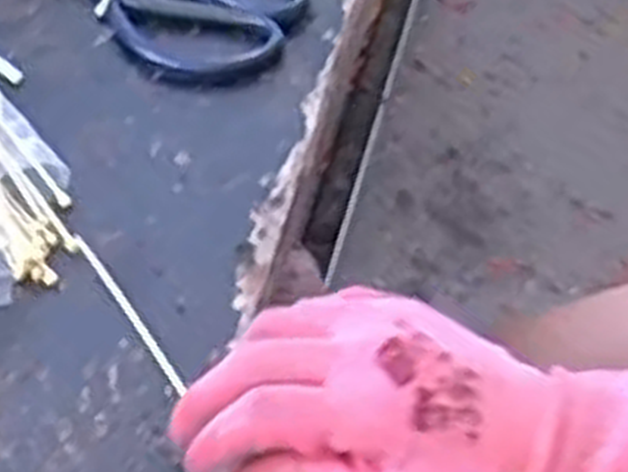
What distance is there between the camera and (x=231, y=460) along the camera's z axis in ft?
1.311

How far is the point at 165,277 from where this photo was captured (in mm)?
483

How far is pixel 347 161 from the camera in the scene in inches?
41.90

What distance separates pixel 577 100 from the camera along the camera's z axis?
4.394ft

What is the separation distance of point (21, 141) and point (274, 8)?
0.479 feet

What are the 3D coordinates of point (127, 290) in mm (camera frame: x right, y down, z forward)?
(-76, 22, 477)

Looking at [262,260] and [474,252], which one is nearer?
[262,260]

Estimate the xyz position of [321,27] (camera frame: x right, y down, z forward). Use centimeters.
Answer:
(0.3, -10.3, 58.4)

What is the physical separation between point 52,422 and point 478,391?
0.157 metres

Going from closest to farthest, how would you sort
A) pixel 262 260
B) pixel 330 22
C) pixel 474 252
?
pixel 262 260
pixel 330 22
pixel 474 252

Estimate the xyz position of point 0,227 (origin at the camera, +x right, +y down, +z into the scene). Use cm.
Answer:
(-13.1, -0.4, 48.3)

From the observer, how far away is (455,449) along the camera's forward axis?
1.267 feet

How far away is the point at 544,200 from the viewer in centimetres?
125.2

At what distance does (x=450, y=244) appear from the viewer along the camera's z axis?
3.974 feet

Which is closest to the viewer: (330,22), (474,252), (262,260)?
(262,260)

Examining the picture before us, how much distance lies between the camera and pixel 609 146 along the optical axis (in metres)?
1.300

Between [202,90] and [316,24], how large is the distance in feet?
0.238

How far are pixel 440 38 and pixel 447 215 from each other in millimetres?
247

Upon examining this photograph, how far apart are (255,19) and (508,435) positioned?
26.2 centimetres

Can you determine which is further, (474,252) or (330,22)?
(474,252)

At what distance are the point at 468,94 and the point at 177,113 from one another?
2.764 ft

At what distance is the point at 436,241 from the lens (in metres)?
1.211
